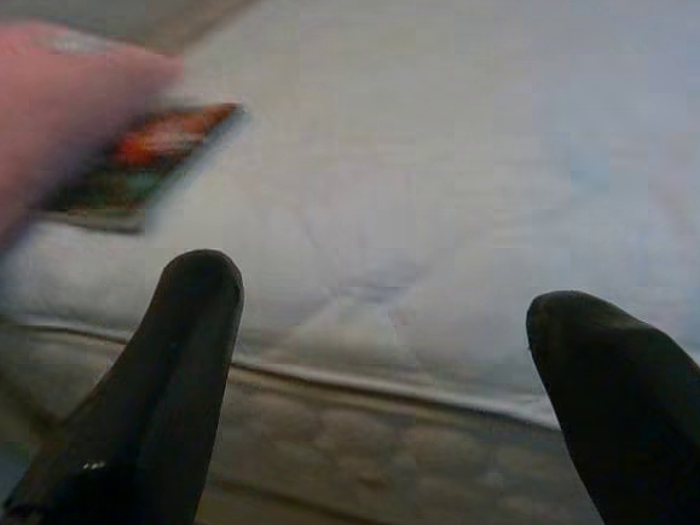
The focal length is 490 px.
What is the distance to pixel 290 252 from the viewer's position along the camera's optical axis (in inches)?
15.28

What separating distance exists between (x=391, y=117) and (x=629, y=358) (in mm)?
447

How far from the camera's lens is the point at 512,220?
0.342 meters

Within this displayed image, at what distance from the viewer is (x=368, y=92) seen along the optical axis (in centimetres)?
55.4

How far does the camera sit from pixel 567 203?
337 mm

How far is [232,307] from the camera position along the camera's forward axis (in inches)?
3.88

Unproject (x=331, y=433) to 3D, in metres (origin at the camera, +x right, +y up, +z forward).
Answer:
(-0.015, -0.141, 0.403)

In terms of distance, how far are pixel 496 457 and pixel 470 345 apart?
92 millimetres

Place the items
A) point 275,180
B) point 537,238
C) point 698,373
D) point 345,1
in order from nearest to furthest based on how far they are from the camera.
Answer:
point 698,373 < point 537,238 < point 275,180 < point 345,1

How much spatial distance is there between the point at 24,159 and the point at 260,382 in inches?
13.21

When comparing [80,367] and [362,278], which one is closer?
[362,278]

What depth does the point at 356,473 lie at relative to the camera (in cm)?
43.1

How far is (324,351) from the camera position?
35.9cm

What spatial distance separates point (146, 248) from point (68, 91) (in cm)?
22.0

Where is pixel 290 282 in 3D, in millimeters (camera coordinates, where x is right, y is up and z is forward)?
(-46, -15, 376)

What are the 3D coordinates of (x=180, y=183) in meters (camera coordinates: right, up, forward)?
(-0.170, 0.079, 0.490)

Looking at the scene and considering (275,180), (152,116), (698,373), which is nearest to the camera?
(698,373)

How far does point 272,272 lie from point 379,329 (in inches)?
3.91

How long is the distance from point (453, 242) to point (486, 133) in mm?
133

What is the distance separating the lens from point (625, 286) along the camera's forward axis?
29.0 centimetres

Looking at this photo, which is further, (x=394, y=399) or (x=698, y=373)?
(x=394, y=399)

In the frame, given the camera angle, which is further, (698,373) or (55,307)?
(55,307)

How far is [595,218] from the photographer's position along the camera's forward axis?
0.322m
